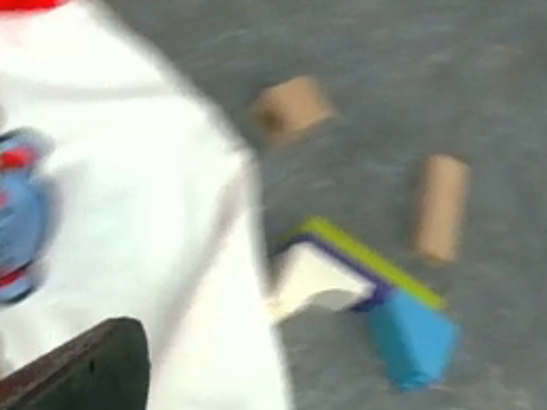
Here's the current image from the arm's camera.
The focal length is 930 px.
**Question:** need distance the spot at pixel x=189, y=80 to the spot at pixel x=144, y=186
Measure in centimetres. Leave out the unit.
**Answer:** 9.5

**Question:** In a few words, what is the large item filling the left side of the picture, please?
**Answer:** White cloth with a printed design

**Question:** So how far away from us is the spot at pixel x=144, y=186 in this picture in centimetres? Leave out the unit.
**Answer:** 49.6

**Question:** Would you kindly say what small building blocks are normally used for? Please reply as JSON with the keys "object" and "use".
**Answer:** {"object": "building blocks", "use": "stacking and building in play"}

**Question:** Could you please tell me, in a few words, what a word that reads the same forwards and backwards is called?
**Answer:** A palindrome

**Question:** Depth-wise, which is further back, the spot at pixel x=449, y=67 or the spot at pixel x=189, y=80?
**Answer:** spot at pixel x=449, y=67

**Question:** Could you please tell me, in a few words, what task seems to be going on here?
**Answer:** Possibly handling cloth or tidying blocks

